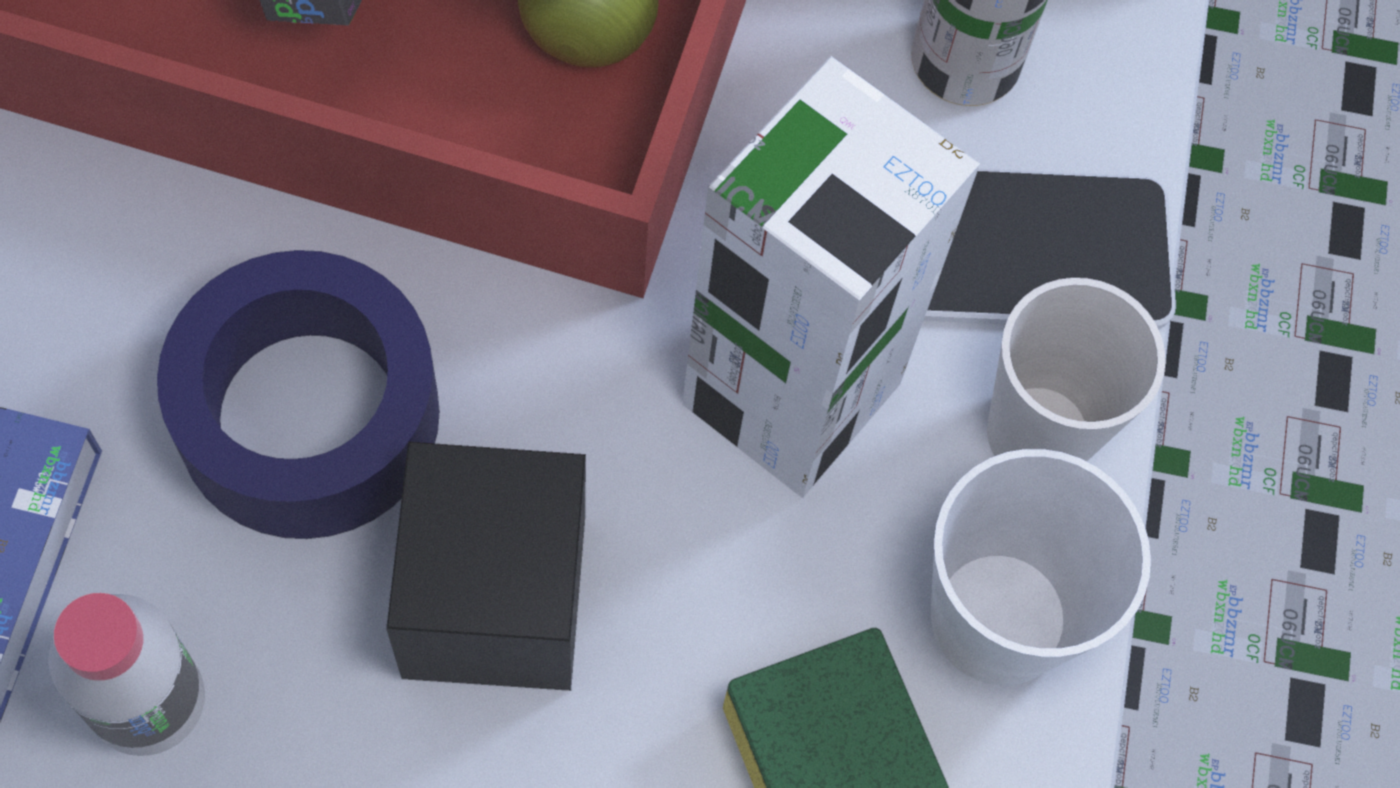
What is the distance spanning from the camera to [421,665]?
2.820 feet

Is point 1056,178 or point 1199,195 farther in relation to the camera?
point 1199,195

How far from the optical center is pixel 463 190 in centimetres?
90.9

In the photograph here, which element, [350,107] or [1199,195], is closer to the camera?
[350,107]

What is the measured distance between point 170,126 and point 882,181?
0.35m

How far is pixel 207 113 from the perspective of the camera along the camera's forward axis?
915 millimetres

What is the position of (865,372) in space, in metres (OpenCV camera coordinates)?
(0.066, -0.009, 0.843)

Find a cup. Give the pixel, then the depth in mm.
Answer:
[1073,369], 923 mm

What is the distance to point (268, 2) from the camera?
92.7cm

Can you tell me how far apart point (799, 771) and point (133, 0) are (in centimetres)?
47.7

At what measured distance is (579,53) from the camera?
0.96 m

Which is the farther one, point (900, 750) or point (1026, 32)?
point (1026, 32)

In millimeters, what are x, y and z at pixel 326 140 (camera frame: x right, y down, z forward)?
(-159, -108, 905)

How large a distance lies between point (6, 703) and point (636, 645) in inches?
10.17

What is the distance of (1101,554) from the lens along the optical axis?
0.86 metres

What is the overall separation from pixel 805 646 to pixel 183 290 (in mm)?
317

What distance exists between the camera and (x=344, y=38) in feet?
3.26

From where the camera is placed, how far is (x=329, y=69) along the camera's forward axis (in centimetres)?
98.7

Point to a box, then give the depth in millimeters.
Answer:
(819, 272), 738 millimeters
